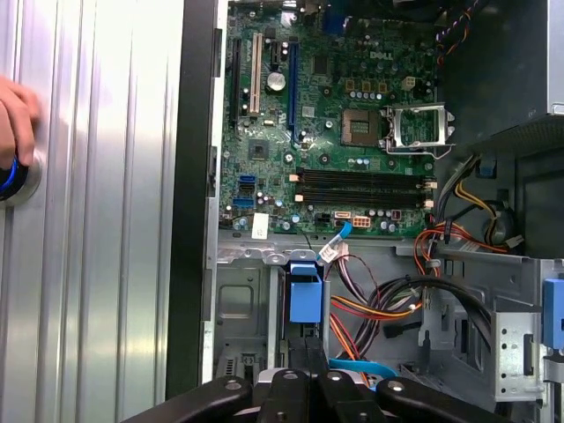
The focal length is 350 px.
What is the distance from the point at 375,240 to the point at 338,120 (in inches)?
5.49

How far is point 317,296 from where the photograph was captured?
232mm

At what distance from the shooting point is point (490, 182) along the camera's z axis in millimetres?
407

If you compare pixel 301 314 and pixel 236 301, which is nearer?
pixel 301 314

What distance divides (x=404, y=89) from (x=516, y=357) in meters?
0.284

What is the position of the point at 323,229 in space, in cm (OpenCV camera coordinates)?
(4.5, 1.4, 37.5)

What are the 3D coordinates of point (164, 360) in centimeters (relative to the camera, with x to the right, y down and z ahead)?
(-12.7, 15.6, 37.3)

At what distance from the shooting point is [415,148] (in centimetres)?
38.0

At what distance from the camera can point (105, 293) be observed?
1.214 ft

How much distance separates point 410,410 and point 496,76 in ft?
1.034

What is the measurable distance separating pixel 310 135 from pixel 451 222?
0.567 ft

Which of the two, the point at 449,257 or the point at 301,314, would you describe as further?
the point at 449,257

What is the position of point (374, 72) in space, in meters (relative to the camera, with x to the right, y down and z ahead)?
(0.103, -0.161, 0.389)

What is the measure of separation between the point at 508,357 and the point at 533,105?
188mm

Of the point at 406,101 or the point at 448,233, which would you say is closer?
the point at 448,233

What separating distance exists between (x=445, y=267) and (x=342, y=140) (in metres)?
0.172

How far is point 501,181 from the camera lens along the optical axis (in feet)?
1.338

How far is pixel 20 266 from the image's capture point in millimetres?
362

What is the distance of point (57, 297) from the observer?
14.36 inches

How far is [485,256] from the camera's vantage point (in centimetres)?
29.4

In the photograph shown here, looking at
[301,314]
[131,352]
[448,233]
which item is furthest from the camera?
[131,352]

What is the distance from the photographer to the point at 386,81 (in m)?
0.389

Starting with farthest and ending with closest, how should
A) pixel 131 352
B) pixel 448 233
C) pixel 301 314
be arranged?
pixel 131 352 > pixel 448 233 > pixel 301 314
